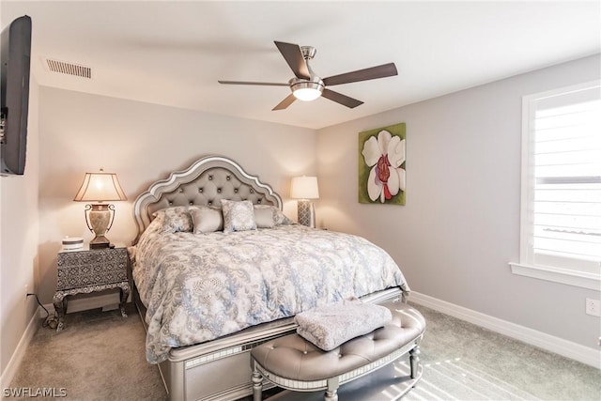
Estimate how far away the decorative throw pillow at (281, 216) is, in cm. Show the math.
Edge pixels: (275, 223), (295, 223)
Real size ≈ 25.0 cm
Size in pixels = 295 − 275 = 20 px
Focal length ≈ 300 px
Distance from the camera = focal length × real size / size in pixels = 300 × 25.0 / 20 = 375.0 cm
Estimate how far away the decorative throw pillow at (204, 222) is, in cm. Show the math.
Edge pixels: (191, 219), (223, 219)
Real size ≈ 32.9 cm
Size in pixels = 223 − 191 = 32 px
Distance from the camera = focal length × real size / size in pixels = 300 × 32.9 / 32 = 308.4 cm
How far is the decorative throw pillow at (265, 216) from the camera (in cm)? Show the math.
Edge pixels: (264, 205), (264, 228)
Real size ≈ 26.7 cm
Size in pixels = 228 − 205 = 23 px
Distance from the camera = focal length × real size / size in pixels = 300 × 26.7 / 23 = 348.3 cm
